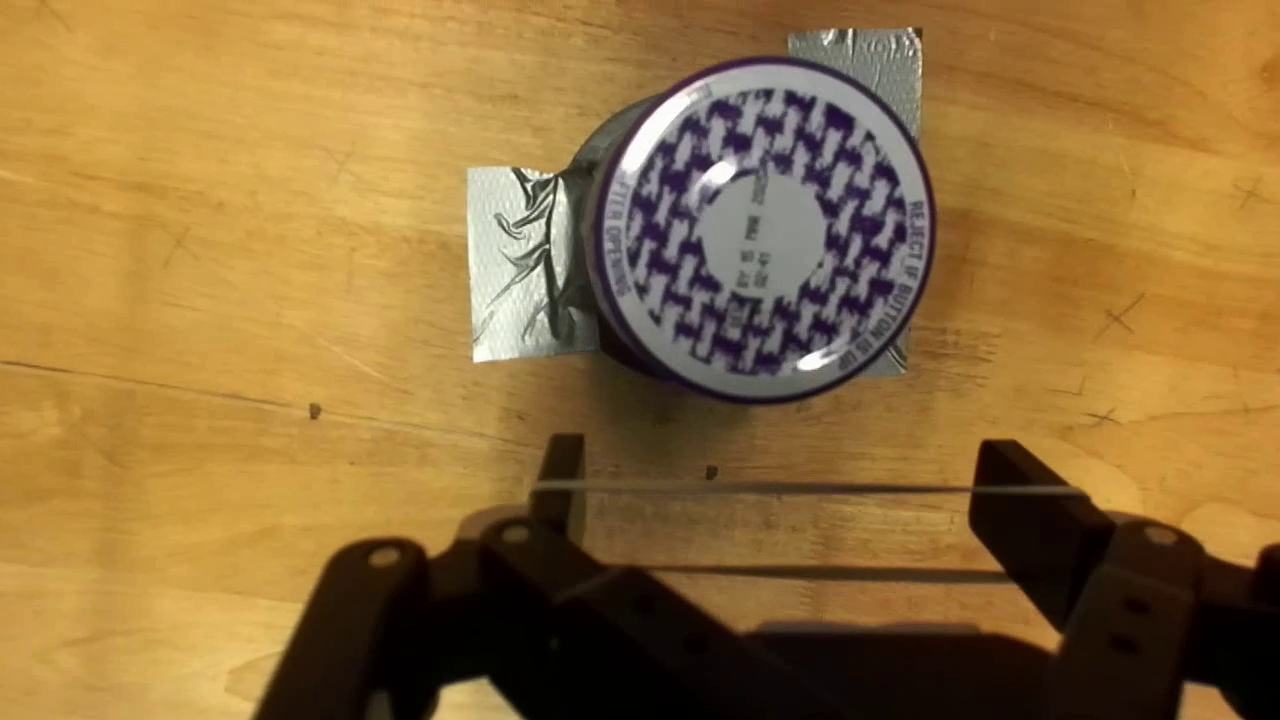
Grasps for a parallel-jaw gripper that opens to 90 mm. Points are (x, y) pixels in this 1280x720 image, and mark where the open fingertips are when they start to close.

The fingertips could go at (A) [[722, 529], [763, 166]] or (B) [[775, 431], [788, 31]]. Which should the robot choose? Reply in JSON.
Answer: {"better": "B", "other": "finger_hits_object"}

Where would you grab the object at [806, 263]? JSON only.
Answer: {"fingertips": [[720, 36], [755, 426]]}

